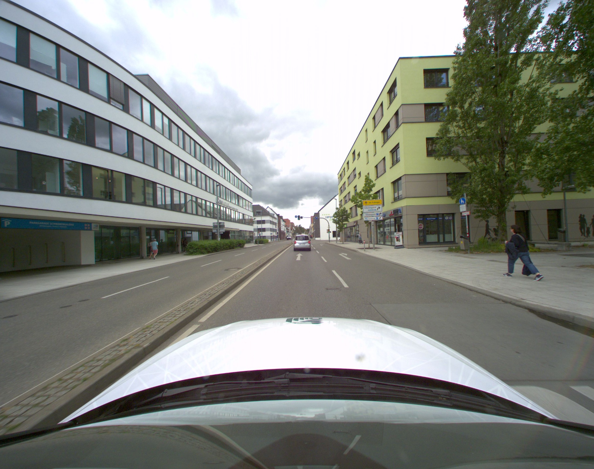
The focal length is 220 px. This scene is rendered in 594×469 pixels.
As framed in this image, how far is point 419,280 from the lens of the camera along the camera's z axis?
7.26 meters

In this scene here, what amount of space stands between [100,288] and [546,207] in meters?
29.5

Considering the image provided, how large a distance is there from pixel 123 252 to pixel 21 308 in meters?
21.5

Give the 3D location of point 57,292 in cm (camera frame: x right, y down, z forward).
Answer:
(-809, 194, 737)

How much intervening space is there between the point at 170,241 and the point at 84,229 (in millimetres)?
12670

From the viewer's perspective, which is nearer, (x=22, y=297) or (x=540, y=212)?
(x=22, y=297)

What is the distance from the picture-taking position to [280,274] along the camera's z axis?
8.65 metres

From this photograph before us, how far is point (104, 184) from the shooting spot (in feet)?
68.7

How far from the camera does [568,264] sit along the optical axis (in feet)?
29.7

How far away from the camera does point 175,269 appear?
11.7 meters

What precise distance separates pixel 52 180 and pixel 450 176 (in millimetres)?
27778

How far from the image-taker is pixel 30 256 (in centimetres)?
1527

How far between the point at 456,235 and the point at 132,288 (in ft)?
70.8

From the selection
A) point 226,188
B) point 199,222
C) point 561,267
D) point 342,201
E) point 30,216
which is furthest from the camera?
point 342,201

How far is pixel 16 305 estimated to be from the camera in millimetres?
5939

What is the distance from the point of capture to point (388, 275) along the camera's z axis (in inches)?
328

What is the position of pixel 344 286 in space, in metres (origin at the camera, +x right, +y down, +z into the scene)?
(1.28, 1.55, 6.57)

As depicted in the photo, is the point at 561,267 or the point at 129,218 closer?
the point at 561,267

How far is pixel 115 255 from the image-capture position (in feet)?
63.8

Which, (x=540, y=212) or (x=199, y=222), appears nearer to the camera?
(x=540, y=212)

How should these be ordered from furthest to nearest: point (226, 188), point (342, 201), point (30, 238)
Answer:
1. point (342, 201)
2. point (226, 188)
3. point (30, 238)

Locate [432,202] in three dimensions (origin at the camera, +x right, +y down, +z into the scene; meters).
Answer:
(10.83, -2.50, 18.31)

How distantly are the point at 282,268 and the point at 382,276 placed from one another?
4.49m
